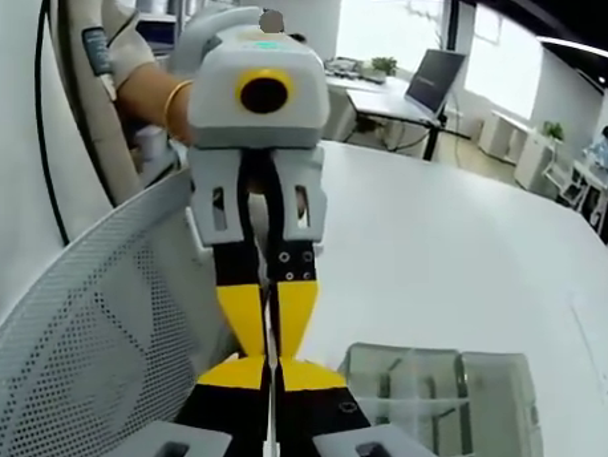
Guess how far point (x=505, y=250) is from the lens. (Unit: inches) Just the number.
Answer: 17.4
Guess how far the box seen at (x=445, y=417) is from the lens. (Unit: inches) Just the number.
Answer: 7.6
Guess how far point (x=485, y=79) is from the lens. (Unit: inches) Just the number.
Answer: 140.2
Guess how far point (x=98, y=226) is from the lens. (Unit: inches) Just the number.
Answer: 5.9
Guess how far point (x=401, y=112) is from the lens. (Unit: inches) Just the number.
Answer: 29.6
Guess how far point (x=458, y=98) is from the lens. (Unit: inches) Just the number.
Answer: 153.2
